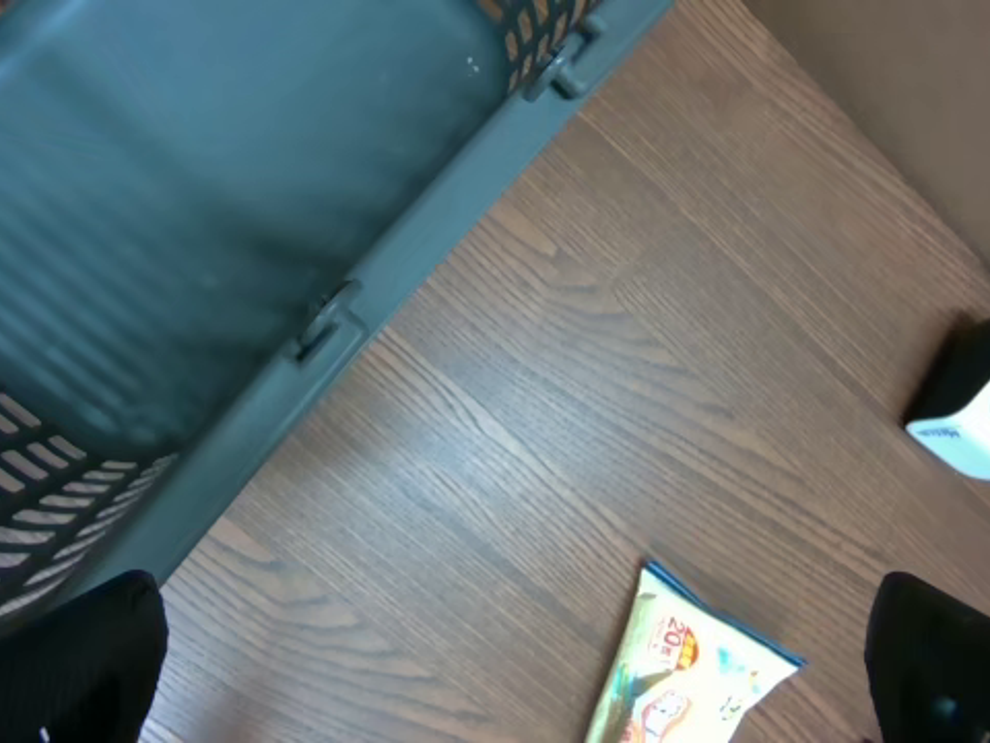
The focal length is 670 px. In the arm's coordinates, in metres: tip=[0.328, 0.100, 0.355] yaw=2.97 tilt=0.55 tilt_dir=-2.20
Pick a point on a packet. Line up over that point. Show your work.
Packet: pixel (696, 667)
Spot straight below the gripper: (357, 441)
Offset right in the picture ≈ 0.238 m
Offset up in the picture ≈ -0.163 m
Picture right, in the arm's axes = (cos(yaw), sin(yaw)) = (cos(2.97), sin(2.97)) = (-0.985, 0.171)
Picture up, in the arm's axes = (-sin(yaw), cos(yaw)) = (-0.171, -0.985)
Move = offset right × picture right + offset up × picture up = 0.238 × (-0.985, 0.171) + (-0.163) × (-0.171, -0.985) = (-0.207, 0.201) m
Goal = tip + move = (0.328, 0.100) + (-0.207, 0.201) = (0.121, 0.301) m
Length of the move = √((-0.207)² + 0.201²) = 0.289 m
Already lined up (within 0.02 m)? 0.289 ≥ 0.02, so no
